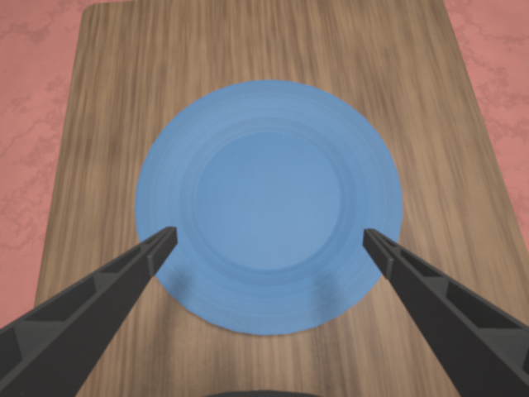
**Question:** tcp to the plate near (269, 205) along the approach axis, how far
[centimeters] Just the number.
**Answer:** 10.9

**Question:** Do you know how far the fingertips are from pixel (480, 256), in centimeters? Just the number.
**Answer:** 20.9

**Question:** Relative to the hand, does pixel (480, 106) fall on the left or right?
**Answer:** right

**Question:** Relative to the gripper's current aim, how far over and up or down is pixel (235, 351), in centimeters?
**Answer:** left by 2.7, down by 12.0

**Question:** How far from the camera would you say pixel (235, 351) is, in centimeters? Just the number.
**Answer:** 23.8

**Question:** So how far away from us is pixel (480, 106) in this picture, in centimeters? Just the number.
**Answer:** 30.1

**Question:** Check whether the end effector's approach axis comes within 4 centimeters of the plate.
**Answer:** yep

